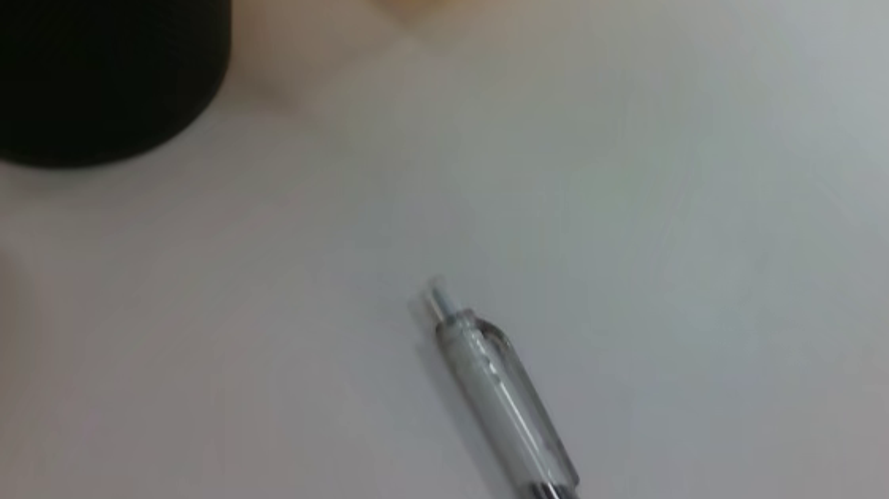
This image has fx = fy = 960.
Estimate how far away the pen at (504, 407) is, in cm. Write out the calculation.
Actual span ~ 1.7 cm
Edge pixels: (479, 421), (535, 391)
Span in the image = sqrt((535 - 479)**2 + (421 - 391)**2) = 64 px
Distance from the camera = focal length * actual span / span in the image = 960 * 1.7 / 64 = 25.5 cm
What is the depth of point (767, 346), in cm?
26.9
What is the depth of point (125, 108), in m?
0.227
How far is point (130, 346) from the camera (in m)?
0.230
